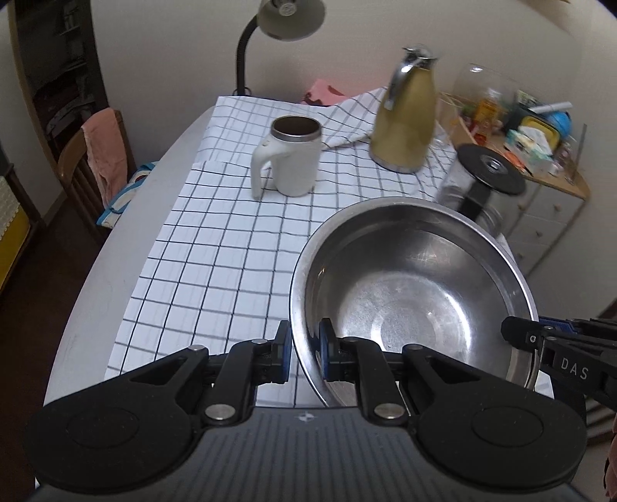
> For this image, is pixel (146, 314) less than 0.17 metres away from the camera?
nope
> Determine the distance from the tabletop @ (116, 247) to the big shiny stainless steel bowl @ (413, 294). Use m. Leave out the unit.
0.484
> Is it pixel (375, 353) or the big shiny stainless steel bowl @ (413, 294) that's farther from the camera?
big shiny stainless steel bowl @ (413, 294)
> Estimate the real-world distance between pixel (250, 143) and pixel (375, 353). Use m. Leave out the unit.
0.623
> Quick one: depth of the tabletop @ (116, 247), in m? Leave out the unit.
0.440
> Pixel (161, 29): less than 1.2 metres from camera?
yep
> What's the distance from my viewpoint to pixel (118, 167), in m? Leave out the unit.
0.894
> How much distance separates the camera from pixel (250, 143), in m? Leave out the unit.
0.621
